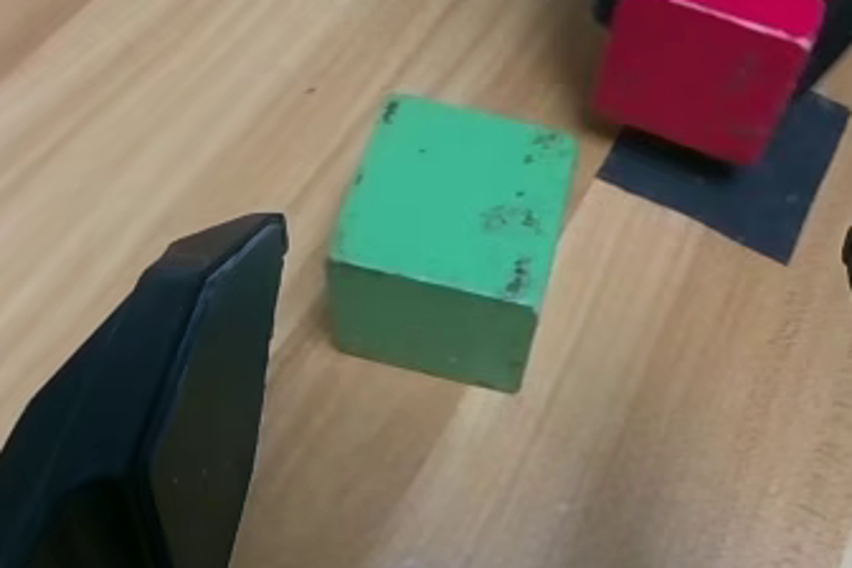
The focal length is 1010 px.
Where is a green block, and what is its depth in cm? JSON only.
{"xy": [460, 193], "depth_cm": 18.5}
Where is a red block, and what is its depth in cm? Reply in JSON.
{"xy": [718, 13], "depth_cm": 20.0}
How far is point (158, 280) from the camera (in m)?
0.10
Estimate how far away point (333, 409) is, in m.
0.20
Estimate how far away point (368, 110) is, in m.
0.24
